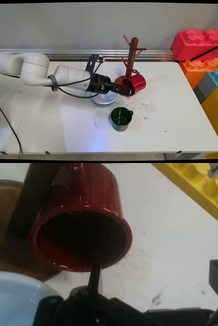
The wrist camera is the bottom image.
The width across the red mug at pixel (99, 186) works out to 3.5 inches.
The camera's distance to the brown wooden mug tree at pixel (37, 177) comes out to 8.6 inches.
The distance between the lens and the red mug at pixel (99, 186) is 9.2 inches.
